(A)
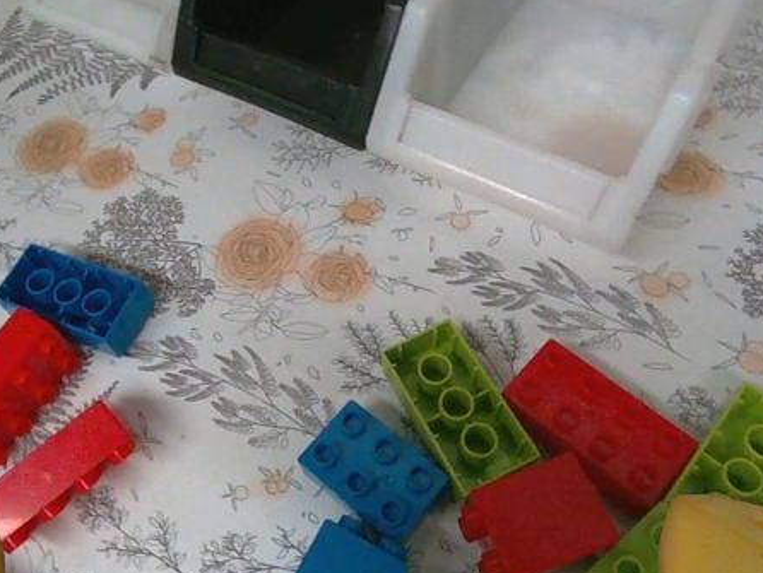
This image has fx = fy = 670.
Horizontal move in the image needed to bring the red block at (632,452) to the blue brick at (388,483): left.
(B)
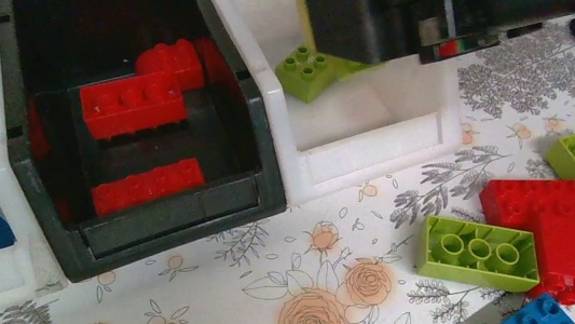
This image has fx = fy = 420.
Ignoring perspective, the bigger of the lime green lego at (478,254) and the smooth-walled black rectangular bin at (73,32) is the smooth-walled black rectangular bin.
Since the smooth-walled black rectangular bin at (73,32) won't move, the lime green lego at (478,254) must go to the left in the image to meet it.
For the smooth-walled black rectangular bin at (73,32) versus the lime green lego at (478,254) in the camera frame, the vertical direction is up.
